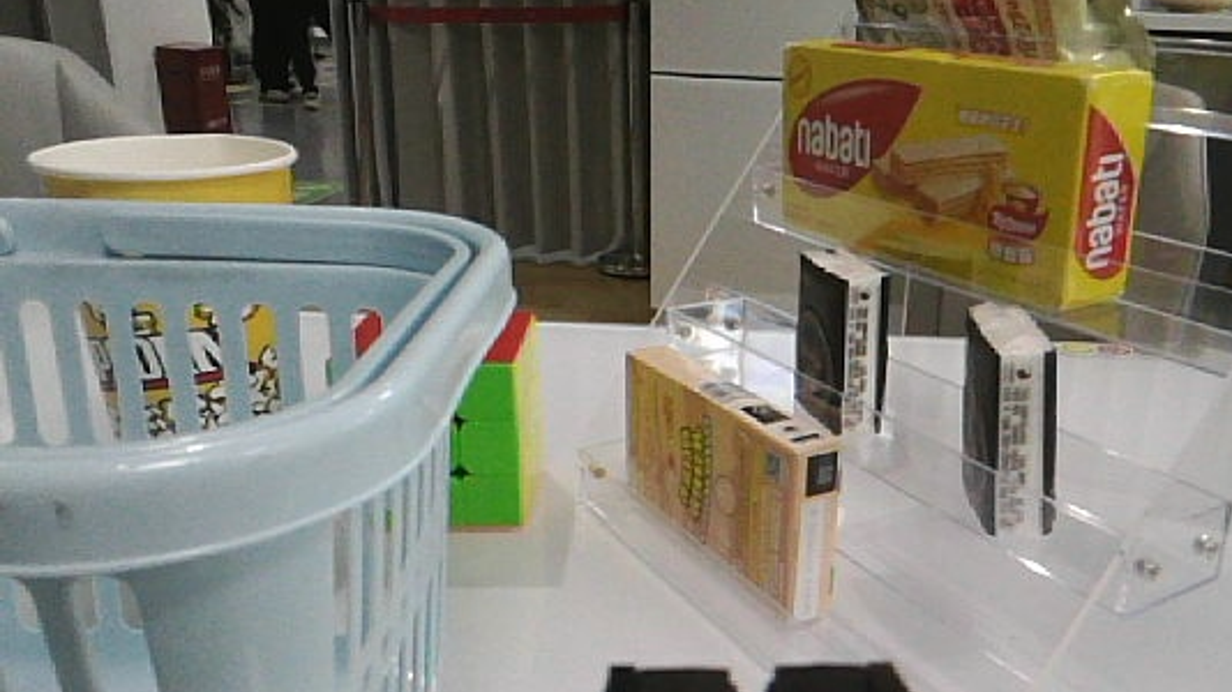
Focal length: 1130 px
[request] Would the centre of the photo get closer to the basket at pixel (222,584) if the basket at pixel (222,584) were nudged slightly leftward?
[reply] no
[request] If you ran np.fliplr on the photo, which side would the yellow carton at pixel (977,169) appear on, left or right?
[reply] left
